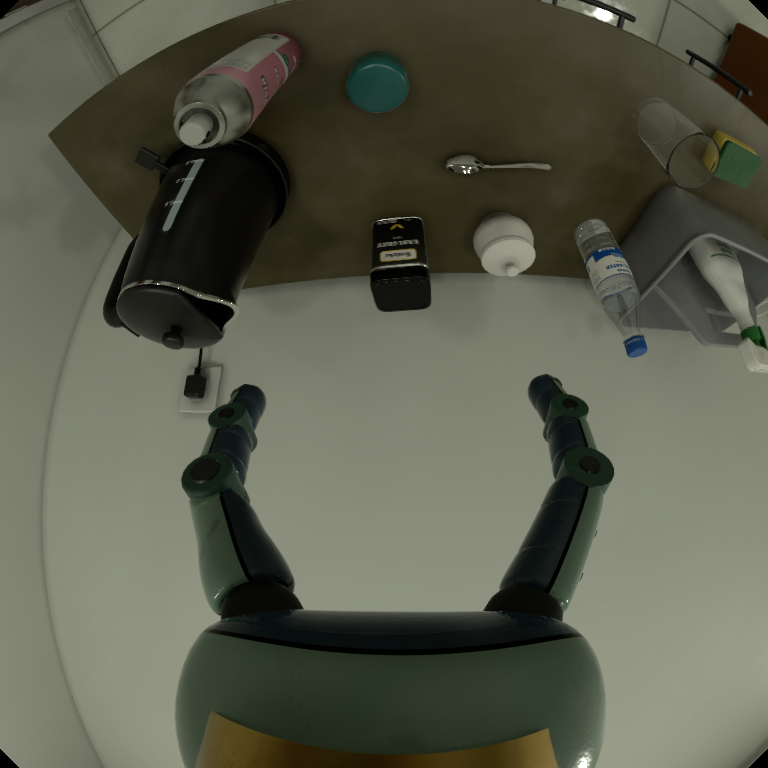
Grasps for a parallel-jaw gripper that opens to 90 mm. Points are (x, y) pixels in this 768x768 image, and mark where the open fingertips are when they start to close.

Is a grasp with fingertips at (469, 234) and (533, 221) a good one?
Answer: No

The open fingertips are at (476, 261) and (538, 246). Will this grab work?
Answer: Yes

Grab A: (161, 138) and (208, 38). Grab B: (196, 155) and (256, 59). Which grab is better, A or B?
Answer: B

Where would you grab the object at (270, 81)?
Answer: [[174, 73], [258, 141]]

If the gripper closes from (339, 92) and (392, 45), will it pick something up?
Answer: Yes

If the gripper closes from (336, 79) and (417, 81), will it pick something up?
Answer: Yes

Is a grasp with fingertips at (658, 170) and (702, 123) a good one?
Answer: Yes

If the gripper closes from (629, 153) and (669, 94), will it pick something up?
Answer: No

